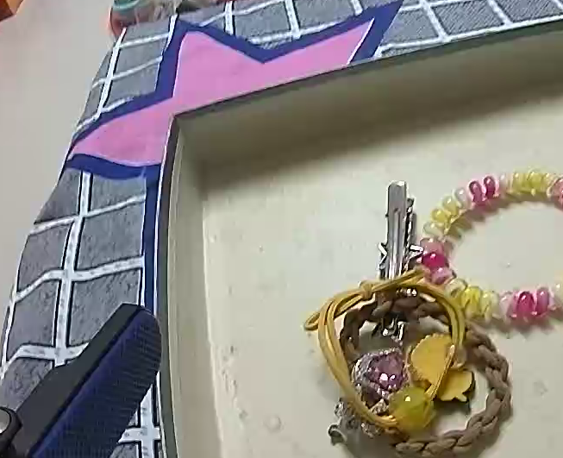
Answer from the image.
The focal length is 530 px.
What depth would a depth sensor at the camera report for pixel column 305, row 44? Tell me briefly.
I'd say 31.6 cm.
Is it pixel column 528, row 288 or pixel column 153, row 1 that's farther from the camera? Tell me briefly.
Pixel column 153, row 1, it's more distant.
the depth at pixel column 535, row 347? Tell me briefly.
Somewhere near 16.2 cm.
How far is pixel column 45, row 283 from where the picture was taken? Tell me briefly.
Roughly 23.6 cm.
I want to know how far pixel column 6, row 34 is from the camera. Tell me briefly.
Its depth is about 192.8 cm.
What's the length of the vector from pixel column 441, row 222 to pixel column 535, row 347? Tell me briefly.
Around 5.9 cm, point to point.
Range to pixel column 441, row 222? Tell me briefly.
Roughly 19.2 cm from the viewpoint.
